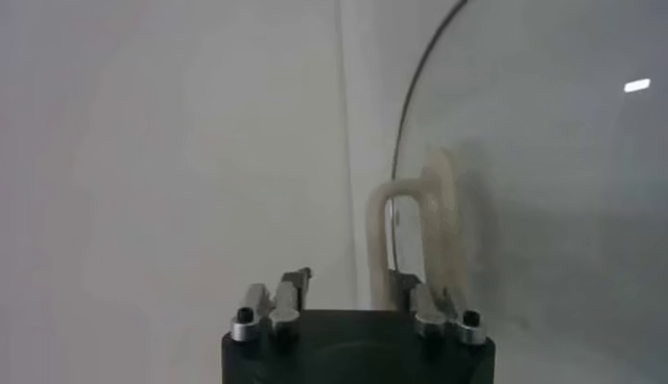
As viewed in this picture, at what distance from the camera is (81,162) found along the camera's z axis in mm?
458

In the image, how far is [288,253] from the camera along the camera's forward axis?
1.619 ft

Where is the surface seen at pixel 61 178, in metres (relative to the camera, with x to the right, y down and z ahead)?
(-0.368, -0.019, 0.456)

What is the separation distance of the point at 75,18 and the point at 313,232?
0.43 meters

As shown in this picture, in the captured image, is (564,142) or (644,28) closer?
(644,28)

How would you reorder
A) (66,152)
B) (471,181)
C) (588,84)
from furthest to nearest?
(66,152) > (471,181) > (588,84)

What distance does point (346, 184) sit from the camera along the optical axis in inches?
19.68

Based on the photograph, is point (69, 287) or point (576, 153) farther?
point (69, 287)

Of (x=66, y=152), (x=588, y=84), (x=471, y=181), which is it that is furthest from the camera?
(x=66, y=152)

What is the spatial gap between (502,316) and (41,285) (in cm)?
55.7

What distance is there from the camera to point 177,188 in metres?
0.47

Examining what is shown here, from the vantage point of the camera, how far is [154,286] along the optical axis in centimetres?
47.2

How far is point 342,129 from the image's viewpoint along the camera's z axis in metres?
0.50

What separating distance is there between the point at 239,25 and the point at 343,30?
0.15 meters

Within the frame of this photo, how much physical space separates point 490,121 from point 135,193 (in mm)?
456

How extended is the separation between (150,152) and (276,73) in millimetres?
205

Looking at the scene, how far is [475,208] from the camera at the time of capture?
0.21 m

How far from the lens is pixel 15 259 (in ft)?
1.48

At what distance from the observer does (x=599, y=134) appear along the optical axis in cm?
13.0

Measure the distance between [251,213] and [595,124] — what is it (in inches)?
16.56

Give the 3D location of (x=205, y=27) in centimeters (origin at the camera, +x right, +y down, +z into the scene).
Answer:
(-18.1, -23.0, 47.4)

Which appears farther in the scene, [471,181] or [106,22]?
[106,22]

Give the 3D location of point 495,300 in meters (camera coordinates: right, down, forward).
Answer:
(0.097, 0.064, 0.207)
